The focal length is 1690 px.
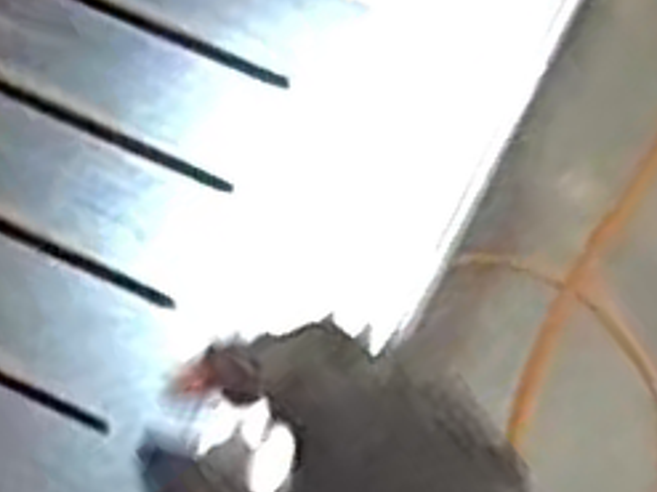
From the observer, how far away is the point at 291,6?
74.8cm

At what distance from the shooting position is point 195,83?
725mm

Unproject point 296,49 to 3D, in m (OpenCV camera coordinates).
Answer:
(-0.014, -0.086, 0.735)

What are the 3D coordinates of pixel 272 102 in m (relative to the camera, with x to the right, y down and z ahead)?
(-0.024, -0.061, 0.723)

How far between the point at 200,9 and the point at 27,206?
12.2 centimetres

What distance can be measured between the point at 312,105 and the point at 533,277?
1085 millimetres

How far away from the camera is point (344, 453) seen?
1.837 feet

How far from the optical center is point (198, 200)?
27.52 inches

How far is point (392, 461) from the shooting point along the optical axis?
21.86 inches

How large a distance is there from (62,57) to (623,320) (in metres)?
1.14

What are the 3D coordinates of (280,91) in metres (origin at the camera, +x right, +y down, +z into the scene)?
(-0.021, -0.066, 0.725)

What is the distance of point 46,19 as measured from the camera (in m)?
0.73

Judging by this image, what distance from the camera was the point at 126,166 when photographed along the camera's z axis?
702mm

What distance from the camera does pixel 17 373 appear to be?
0.65m

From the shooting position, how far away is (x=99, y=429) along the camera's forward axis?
64.1 centimetres
